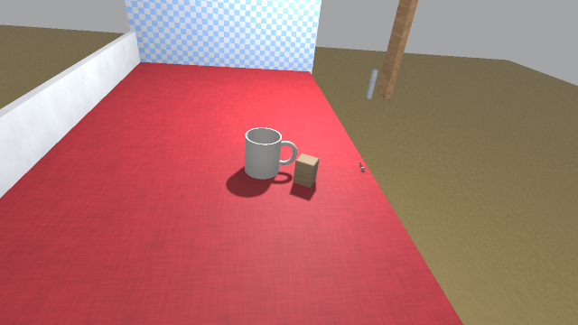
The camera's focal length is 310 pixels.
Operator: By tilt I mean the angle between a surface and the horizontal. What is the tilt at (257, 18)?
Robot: 90°
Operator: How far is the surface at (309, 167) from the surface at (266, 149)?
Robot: 9.3 centimetres
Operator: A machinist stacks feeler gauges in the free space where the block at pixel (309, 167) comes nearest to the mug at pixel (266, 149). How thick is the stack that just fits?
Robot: 1.3 centimetres
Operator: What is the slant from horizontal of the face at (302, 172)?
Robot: 90°
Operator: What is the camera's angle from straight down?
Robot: 58°
